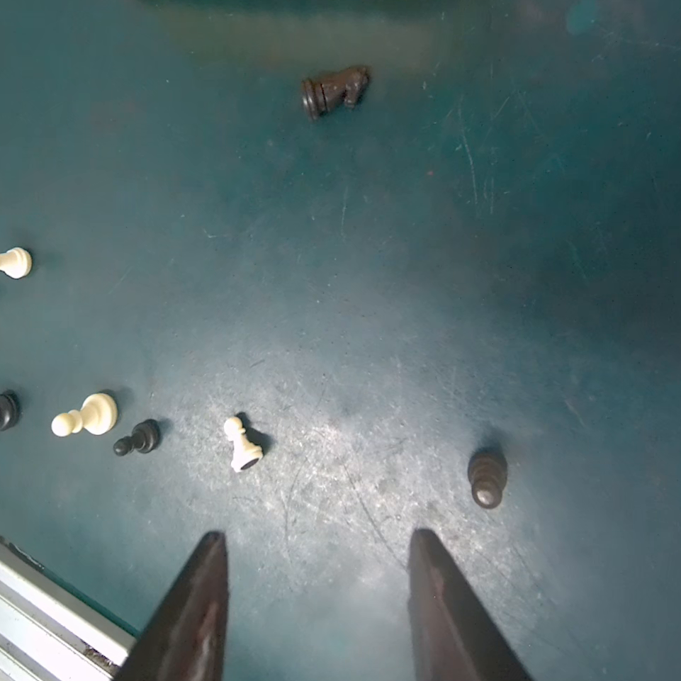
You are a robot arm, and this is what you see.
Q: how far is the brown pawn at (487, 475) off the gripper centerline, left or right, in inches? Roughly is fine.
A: 3 in right
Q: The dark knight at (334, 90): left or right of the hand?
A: Right
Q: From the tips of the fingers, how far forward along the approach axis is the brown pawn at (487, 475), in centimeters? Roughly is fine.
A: Approx. 8 cm
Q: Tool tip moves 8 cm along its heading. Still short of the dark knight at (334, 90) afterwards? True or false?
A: True
